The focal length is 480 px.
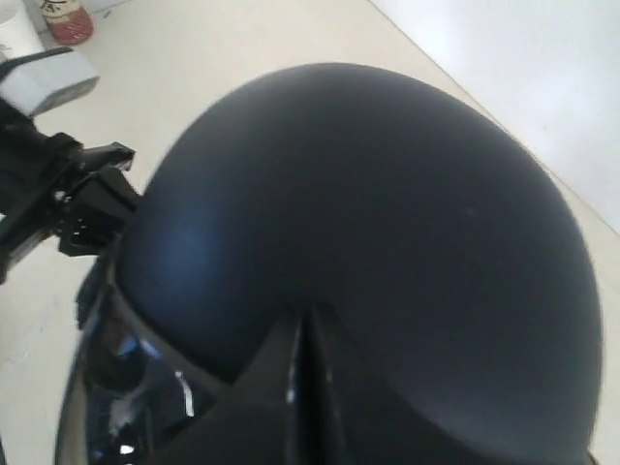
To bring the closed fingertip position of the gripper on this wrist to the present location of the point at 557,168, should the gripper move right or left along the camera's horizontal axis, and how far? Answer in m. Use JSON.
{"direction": "right", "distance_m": 0.328}

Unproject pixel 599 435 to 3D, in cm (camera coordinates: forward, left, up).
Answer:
(46.9, -28.4, -21.8)

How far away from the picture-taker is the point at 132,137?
65.2 cm

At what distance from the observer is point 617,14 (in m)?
0.472

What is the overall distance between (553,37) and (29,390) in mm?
678

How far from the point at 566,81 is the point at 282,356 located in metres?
0.592

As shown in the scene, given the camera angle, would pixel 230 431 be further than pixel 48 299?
No

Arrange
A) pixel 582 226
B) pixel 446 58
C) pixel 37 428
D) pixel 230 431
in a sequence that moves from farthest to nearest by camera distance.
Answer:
1. pixel 446 58
2. pixel 582 226
3. pixel 37 428
4. pixel 230 431

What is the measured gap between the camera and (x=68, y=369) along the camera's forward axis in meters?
0.491

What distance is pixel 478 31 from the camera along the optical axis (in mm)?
654

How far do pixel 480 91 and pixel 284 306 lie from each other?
67.3 centimetres

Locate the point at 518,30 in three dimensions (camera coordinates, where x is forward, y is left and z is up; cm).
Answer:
(59.3, -25.9, 22.3)

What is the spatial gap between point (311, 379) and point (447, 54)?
0.726 m

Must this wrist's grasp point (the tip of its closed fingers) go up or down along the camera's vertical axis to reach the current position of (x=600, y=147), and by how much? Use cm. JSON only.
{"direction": "up", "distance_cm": 10.6}

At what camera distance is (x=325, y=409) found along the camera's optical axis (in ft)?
0.244

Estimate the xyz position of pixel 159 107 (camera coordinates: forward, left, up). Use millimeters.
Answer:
(681, 211, 148)

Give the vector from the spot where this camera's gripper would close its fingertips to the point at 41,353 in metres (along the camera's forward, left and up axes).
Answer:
(0.380, 0.276, -0.115)

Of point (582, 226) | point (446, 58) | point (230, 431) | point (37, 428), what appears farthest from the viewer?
point (446, 58)

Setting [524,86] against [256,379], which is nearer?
[256,379]

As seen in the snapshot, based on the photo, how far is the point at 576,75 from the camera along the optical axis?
0.547 meters

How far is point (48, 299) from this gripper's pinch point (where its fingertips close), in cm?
50.3

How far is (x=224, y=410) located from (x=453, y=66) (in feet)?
2.439

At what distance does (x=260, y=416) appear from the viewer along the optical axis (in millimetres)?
71

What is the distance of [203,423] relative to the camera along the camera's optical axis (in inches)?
2.69

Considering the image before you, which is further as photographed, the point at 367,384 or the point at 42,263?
the point at 42,263

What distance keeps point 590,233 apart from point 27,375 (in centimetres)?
64.8

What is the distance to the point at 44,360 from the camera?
0.496 m
